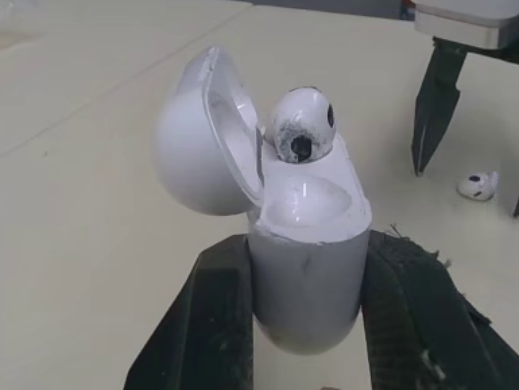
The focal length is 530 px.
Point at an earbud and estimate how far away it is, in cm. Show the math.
Position in the image: (303, 128)
Edges: (303, 88), (303, 162)
Apparent span = 162 − 88 = 74 px
True span ≈ 1.4 cm
Distance = focal length × true span ÷ apparent span = 530 × 1.4 ÷ 74 = 10.0 cm
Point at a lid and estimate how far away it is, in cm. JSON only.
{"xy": [210, 170], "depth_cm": 8.1}
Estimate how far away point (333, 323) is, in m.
0.089
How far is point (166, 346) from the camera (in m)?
0.068
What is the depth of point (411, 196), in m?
0.281
